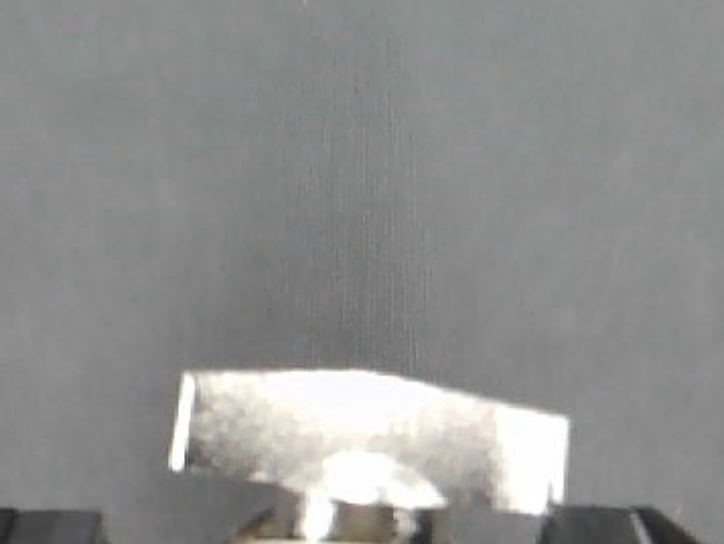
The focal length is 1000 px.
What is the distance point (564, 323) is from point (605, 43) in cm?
12.0

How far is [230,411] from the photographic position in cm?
11.8

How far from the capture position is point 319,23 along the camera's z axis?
0.424m

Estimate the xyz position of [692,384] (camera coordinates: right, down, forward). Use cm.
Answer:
(12.1, 4.2, 37.4)

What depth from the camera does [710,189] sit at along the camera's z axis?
0.403 meters

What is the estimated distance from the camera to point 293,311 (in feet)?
1.286

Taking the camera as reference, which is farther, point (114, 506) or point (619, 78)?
point (619, 78)

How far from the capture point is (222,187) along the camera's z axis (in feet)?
1.343

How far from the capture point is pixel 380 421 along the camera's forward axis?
115mm

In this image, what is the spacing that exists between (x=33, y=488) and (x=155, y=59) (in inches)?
7.08

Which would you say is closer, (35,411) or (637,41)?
(35,411)

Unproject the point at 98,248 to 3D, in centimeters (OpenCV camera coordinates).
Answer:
(-10.5, -0.9, 39.5)

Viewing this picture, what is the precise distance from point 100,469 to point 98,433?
13 mm

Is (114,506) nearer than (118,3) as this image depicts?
Yes

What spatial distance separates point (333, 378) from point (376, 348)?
27.3 centimetres

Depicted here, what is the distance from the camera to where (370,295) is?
1.305 ft

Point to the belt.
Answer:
[323,120]

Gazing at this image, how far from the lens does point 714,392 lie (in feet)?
1.223
